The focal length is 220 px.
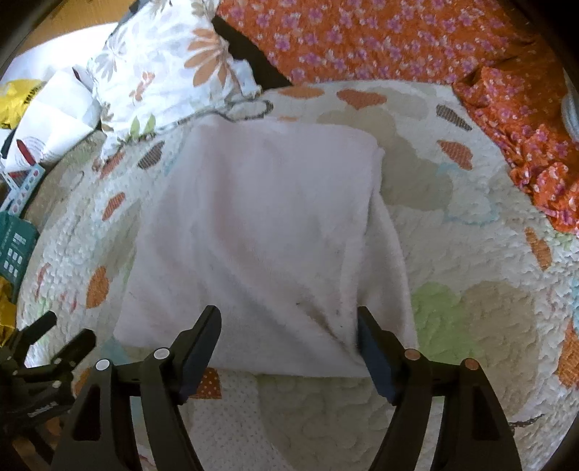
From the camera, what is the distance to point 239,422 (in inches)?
4.63

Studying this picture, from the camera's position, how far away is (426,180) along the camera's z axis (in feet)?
0.662

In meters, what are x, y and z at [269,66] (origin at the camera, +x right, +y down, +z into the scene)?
(-0.037, -0.406, 0.370)

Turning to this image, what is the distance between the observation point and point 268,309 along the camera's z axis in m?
0.127

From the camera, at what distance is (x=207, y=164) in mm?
184

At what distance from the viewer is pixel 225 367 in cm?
12.6

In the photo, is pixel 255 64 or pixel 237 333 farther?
pixel 255 64

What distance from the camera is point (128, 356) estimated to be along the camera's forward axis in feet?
0.499

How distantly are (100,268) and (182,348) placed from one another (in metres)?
0.259

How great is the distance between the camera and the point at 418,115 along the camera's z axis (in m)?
0.258

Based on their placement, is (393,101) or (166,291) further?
(393,101)

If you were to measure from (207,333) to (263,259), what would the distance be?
0.064 meters

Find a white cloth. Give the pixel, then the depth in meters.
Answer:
[261, 236], 0.152 meters

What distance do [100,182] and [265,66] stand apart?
0.449 metres

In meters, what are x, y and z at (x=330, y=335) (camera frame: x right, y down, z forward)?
(0.024, 0.047, 0.114)

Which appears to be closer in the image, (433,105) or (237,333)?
(237,333)

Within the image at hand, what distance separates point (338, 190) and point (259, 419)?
6.87 inches

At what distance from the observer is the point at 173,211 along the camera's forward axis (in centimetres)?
17.4
